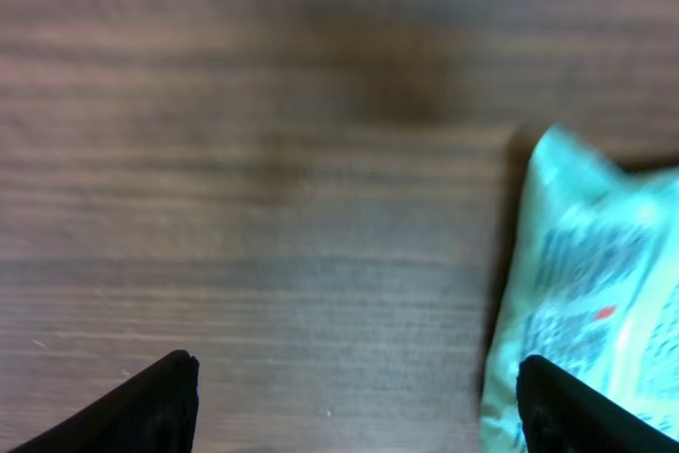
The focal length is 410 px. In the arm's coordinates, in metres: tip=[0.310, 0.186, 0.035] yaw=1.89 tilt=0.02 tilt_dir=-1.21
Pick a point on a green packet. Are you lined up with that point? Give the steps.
Green packet: pixel (639, 302)
Spot straight below the gripper: (371, 272)
Gap right in the picture ≈ 0.086 m
Gap up in the picture ≈ -0.004 m
Picture right, in the arm's axes = (cos(yaw), sin(yaw)) = (cos(1.89), sin(1.89)) = (-0.314, 0.949)
Picture up, in the arm's axes = (-sin(yaw), cos(yaw)) = (-0.949, -0.314)
Move = gap right × picture right + gap up × picture up = 0.086 × (-0.314, 0.949) + (-0.004) × (-0.949, -0.314) = (-0.023, 0.083) m
Target = tip + move = (0.310, 0.186) + (-0.023, 0.083) = (0.287, 0.269) m
Length of the move = √((-0.023)² + 0.083²) = 0.086 m
Lined up (within 0.02 m)? 0.086 ≥ 0.02, so no
